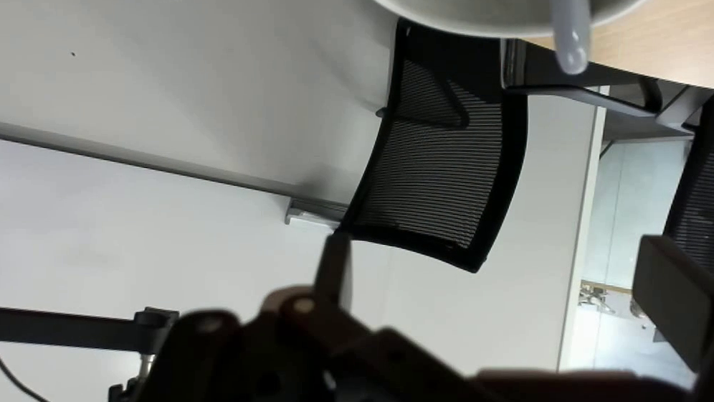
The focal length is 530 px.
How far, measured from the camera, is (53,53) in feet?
3.171

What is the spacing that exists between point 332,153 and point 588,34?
1.129 m

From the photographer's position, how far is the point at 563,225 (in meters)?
1.736

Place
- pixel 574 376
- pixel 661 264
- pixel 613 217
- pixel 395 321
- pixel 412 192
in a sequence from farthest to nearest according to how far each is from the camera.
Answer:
pixel 613 217 > pixel 395 321 > pixel 412 192 > pixel 661 264 > pixel 574 376

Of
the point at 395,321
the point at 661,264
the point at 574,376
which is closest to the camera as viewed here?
the point at 574,376

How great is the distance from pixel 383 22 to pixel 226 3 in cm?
40.1

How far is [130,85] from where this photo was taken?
3.400ft

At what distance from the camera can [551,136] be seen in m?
1.745

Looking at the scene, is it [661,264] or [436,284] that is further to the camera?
[436,284]

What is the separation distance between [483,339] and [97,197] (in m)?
1.096

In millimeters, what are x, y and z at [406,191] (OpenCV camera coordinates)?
(99, -19, 1048)

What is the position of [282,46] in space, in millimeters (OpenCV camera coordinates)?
(-166, -345, 1184)

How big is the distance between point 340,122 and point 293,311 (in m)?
1.190

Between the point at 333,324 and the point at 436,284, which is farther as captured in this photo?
the point at 436,284

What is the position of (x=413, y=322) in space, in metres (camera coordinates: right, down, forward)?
(0.158, 0.335, 1.446)

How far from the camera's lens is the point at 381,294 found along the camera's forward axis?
4.616 ft

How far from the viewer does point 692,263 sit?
0.130 metres

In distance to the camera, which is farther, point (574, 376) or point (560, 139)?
point (560, 139)

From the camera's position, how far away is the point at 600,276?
3.446 metres

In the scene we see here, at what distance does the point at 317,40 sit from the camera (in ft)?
4.035

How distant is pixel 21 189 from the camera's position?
38.09 inches

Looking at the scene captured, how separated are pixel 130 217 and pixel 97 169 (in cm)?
10.8

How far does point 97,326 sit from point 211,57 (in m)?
0.740
